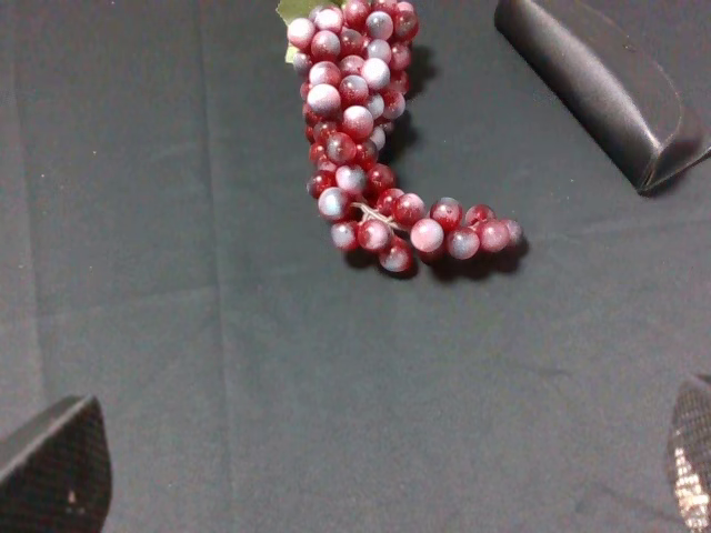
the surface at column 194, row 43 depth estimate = 49.1 centimetres
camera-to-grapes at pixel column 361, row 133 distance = 39.1 centimetres
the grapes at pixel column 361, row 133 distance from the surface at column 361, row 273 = 8.1 centimetres
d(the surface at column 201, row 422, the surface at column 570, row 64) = 31.4 centimetres
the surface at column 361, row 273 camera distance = 39.3 centimetres
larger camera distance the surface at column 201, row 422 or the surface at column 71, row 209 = The surface at column 71, row 209
